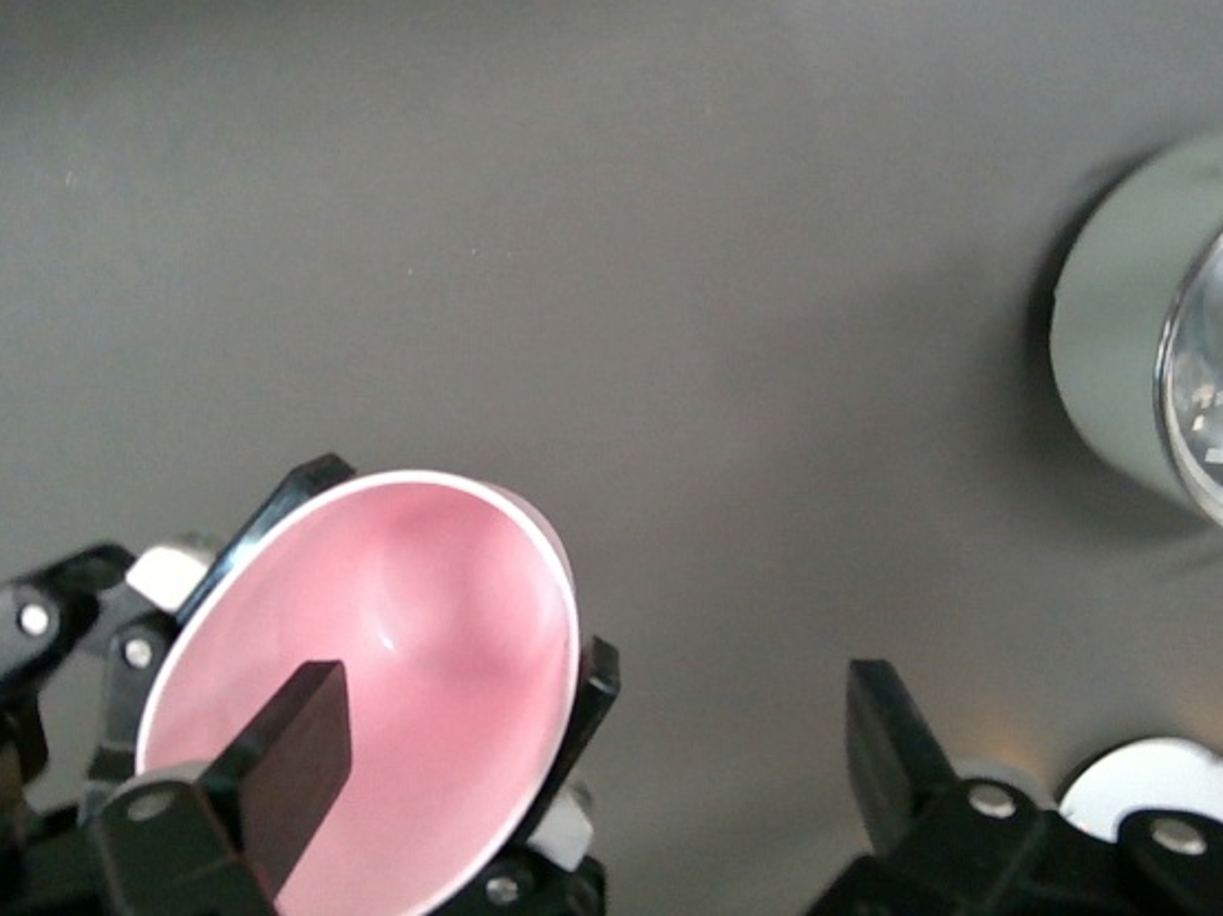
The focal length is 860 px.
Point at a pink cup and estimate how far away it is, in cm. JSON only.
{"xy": [427, 579], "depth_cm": 20.8}
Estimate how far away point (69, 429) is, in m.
0.557
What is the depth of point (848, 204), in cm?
55.3
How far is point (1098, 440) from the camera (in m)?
0.556
